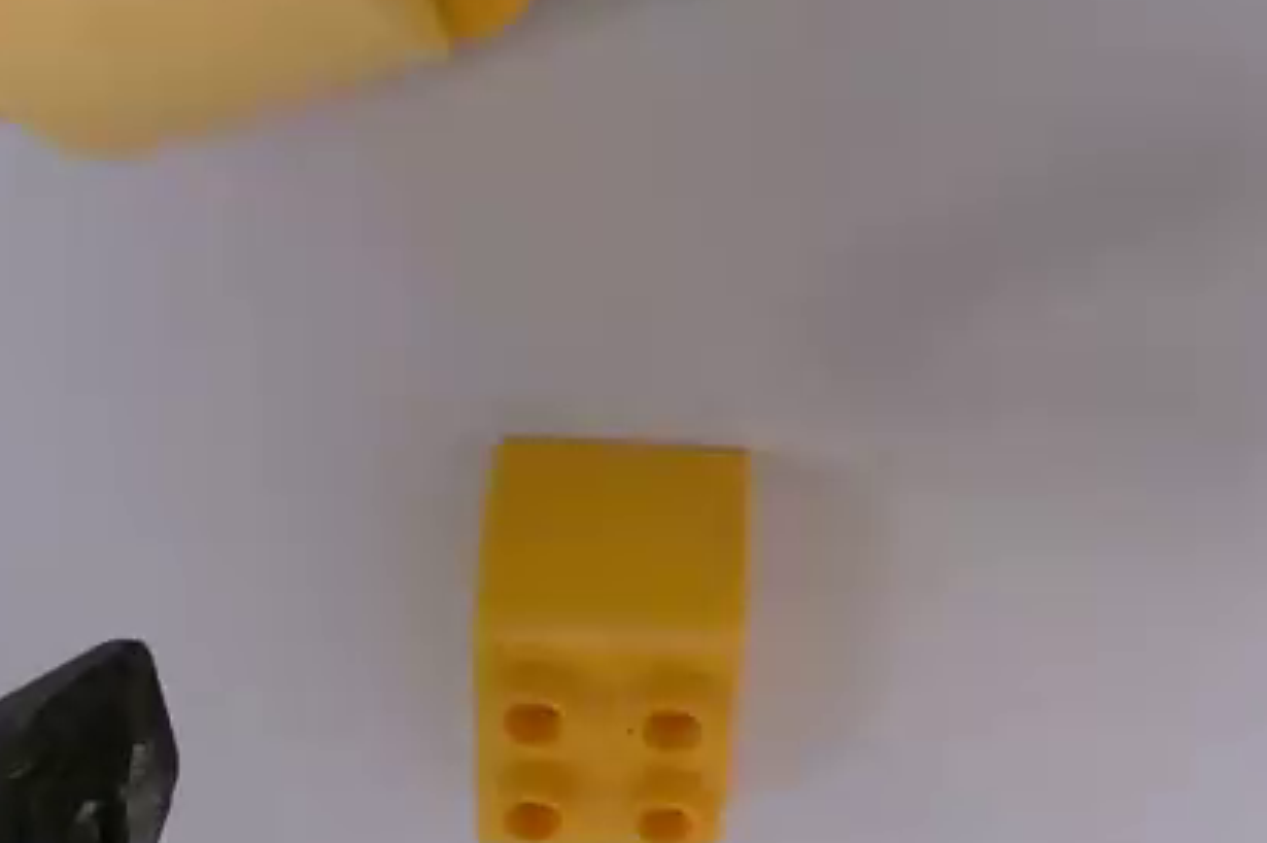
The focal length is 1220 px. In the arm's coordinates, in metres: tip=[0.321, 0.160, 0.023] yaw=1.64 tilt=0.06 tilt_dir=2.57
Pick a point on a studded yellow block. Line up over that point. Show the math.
Studded yellow block: at (610, 594)
Going straight down, the gripper lands at: (746, 346)
Gap right in the picture ≈ -0.017 m
Gap up in the picture ≈ -0.023 m
Picture right, in the arm's axes = (cos(yaw), sin(yaw)) = (cos(1.64), sin(1.64)) = (-0.069, 0.998)
Picture up, in the arm's axes = (-sin(yaw), cos(yaw)) = (-0.998, -0.069)
Move = gap right × picture right + gap up × picture up = -0.017 × (-0.069, 0.998) + (-0.023) × (-0.998, -0.069) = (0.024, -0.015) m
Goal = tip + move = (0.321, 0.160) + (0.024, -0.015) = (0.345, 0.145) m
Distance to move = √(0.024² + (-0.015)²) = 0.028 m
Already lined up (within 0.02 m)? 0.028 ≥ 0.02, so no
